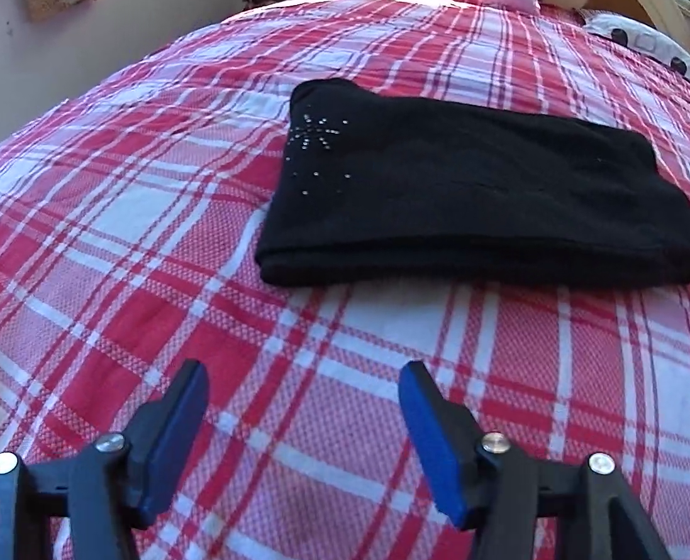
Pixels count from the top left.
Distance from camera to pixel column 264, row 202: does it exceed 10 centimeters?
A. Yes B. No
A
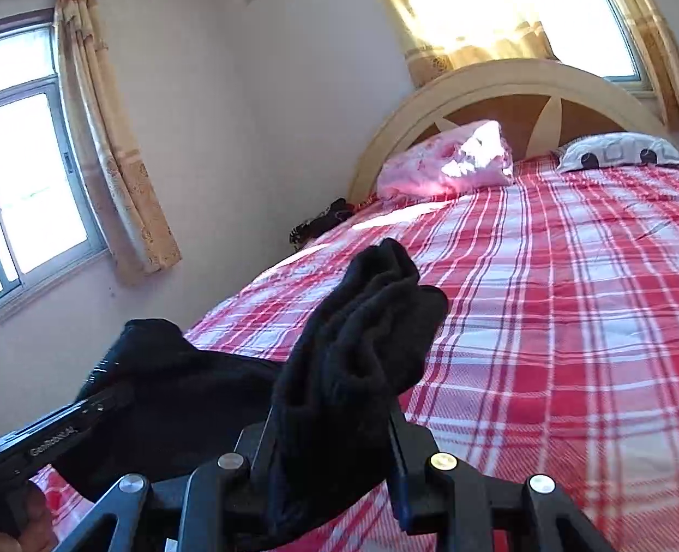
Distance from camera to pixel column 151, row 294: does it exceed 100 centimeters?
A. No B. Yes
B
